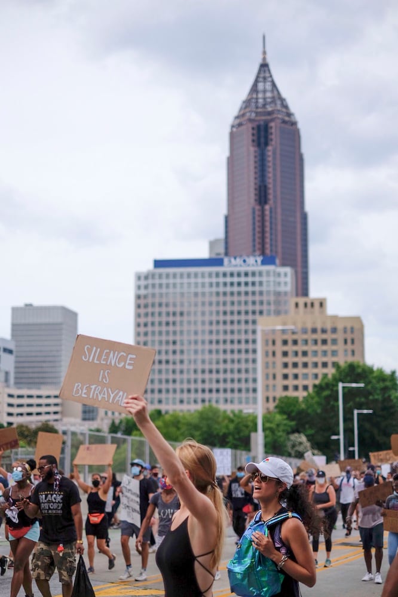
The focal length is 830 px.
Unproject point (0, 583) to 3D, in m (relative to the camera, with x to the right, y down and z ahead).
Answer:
(-2.84, 4.09, 11.93)

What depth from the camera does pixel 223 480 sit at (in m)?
27.4

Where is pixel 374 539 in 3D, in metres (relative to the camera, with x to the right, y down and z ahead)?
(2.78, 3.83, 13.20)

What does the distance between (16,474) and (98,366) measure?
483cm

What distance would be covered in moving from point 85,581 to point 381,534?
694 cm

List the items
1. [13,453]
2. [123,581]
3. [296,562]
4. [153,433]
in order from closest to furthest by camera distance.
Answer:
[153,433]
[296,562]
[123,581]
[13,453]

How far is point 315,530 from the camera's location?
5.60 metres

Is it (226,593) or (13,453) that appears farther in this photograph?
(13,453)

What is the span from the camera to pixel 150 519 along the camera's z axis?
41.3 feet

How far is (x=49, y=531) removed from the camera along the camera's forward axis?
895cm

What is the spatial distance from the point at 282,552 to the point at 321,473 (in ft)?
36.8

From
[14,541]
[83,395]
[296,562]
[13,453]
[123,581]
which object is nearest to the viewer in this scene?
[296,562]

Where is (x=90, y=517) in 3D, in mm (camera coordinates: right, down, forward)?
(-1843, 3721, 14133)

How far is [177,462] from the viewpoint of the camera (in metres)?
4.07

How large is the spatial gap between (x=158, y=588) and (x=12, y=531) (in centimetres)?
271

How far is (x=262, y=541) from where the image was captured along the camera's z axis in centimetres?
471

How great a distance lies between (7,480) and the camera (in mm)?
14328

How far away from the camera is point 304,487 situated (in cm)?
537

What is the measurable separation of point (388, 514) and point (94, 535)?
643 cm

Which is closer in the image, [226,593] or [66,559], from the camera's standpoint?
[66,559]

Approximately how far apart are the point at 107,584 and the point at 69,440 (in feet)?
38.9

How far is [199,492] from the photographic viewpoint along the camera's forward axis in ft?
14.0

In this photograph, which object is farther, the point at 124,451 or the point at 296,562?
the point at 124,451
